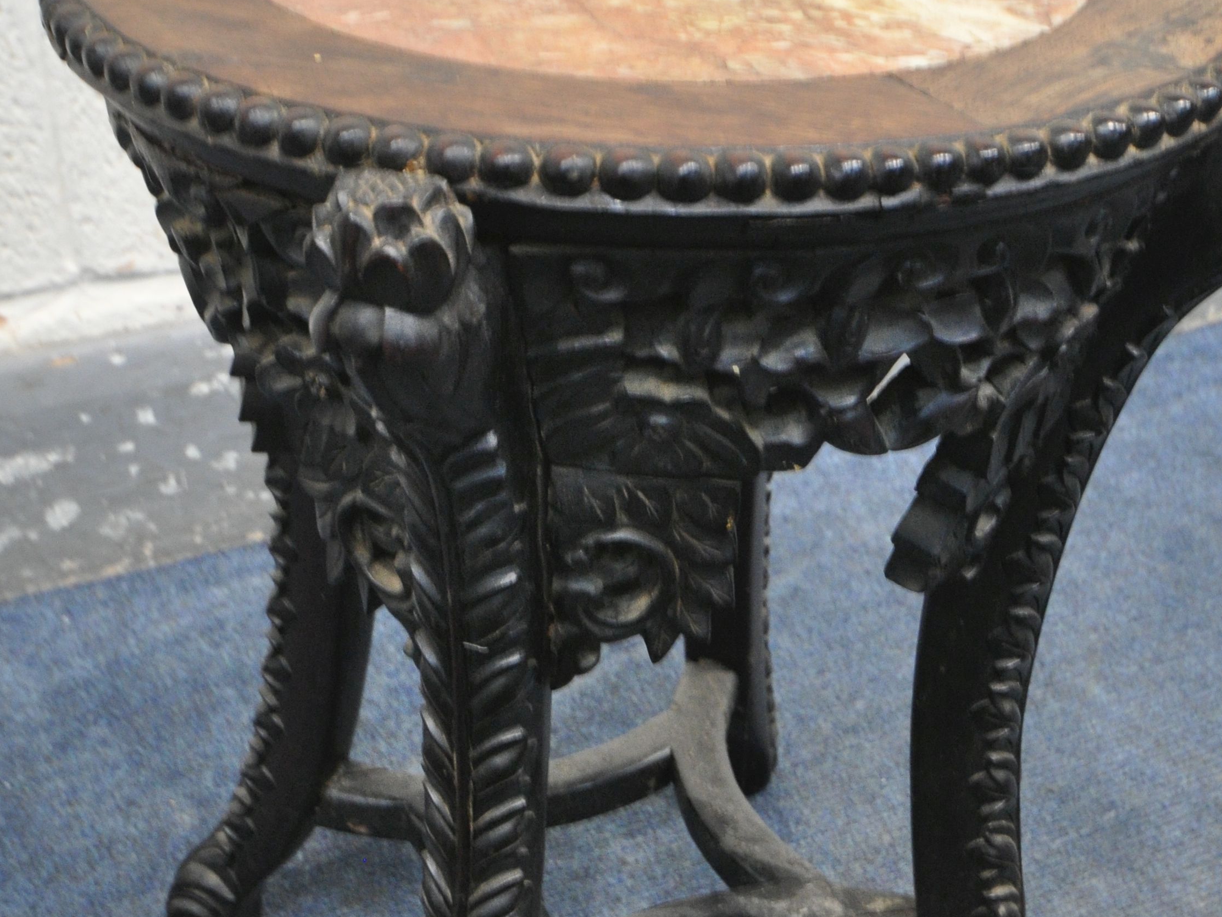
**Question:** Given the beaded edge moulding and the circular table top, return the one closer to the camera. Use a full sentence.
**Answer:** Of the beaded edge moulding and the circular table top, the shallower in depth is the beaded edge moulding.

**Question:** Please report the distance between the lens and the carved wooden side table. Use a full sentence.
**Answer:** Along the camera's viewing axis, the carved wooden side table is 0.711 metres out.

**Question:** Let me know the depth of the cabriole leg at 466,779. Use a full sentence.
**Answer:** The z-distance from the camera to the cabriole leg at 466,779 is 0.791 metres.

